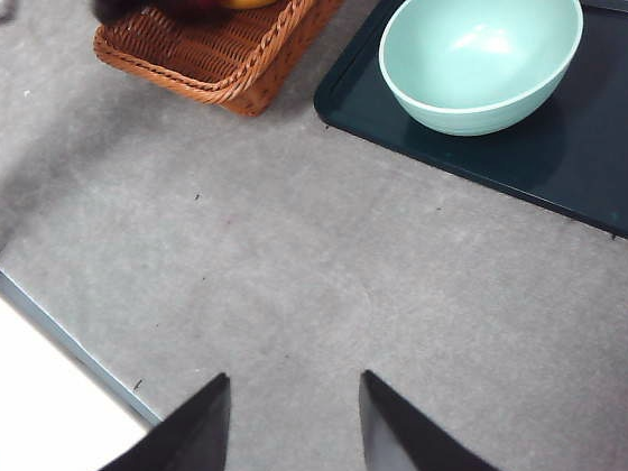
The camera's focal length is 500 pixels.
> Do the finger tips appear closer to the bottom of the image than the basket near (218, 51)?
Yes.
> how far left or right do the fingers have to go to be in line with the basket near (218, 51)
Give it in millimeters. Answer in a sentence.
The lateral shift required before the jaws line up with the basket near (218, 51) is 70mm to the left.
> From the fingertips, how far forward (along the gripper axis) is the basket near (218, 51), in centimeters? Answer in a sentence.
Measured along the approach axis, the fingertips are short of the basket near (218, 51) by 41cm.
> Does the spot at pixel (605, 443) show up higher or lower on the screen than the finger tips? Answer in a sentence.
In the picture, the spot at pixel (605, 443) appears lower than the finger tips.
